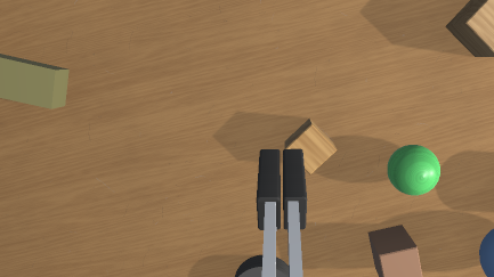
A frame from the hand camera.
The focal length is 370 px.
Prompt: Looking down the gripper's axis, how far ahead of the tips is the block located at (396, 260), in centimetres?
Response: The axial distance from the jaws to the block located at (396, 260) is 6 centimetres.

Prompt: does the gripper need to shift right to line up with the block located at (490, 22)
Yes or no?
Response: yes

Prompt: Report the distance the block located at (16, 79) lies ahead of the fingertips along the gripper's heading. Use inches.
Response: The along-axis distance from the fingertips to the block located at (16, 79) works out to 5 inches.

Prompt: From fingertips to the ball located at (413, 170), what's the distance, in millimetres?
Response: The ball located at (413, 170) sits 152 millimetres from the gripper's fingertips.

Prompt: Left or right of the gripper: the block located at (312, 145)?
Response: To bring the tool in line with the block located at (312, 145), nudge it right.

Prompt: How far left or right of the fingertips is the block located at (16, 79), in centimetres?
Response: Measured sideways from the fingers, the position of the block located at (16, 79) is 20 centimetres left.

